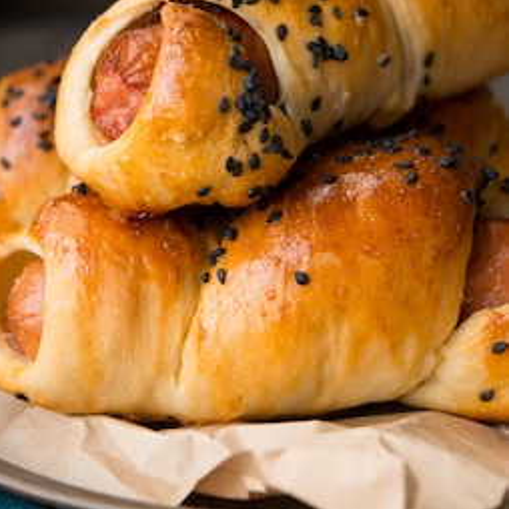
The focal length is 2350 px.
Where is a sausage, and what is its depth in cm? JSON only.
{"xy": [141, 65], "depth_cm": 43.2}
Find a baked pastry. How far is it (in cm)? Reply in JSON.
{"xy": [3, 153], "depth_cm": 47.8}
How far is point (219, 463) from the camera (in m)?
0.406
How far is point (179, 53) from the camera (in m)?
0.421
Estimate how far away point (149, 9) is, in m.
0.441
